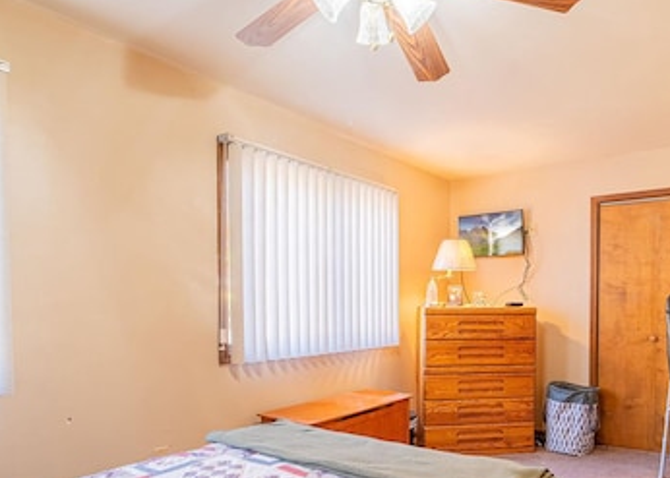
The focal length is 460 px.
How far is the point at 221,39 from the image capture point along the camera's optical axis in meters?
2.44

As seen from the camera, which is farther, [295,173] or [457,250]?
[457,250]

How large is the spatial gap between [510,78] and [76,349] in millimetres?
2435

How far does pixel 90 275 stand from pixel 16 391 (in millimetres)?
536

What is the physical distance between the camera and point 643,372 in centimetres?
312

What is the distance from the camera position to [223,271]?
281 centimetres

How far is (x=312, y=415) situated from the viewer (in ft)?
9.11

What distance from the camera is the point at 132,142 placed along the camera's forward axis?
8.45 feet

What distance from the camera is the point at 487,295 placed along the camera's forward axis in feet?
13.8

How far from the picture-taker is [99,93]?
2.49 meters

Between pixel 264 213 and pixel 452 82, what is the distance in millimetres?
1330

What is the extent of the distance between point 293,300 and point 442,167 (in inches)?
76.5

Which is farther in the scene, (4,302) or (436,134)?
(436,134)

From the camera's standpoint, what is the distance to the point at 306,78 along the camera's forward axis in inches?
108

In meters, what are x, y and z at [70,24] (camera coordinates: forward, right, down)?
(2.44, -1.05, -0.88)

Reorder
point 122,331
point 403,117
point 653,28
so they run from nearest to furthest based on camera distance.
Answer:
point 653,28
point 122,331
point 403,117

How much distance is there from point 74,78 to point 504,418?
3.31 m

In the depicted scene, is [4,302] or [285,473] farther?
[4,302]

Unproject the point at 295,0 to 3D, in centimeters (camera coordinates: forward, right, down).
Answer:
(163, -9, -73)

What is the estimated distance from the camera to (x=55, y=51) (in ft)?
7.82

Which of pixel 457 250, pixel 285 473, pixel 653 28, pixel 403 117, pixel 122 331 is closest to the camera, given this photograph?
pixel 285 473

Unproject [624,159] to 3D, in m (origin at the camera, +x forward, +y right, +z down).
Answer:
(3.44, 2.37, -0.66)

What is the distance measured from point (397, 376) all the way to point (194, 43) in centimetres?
269
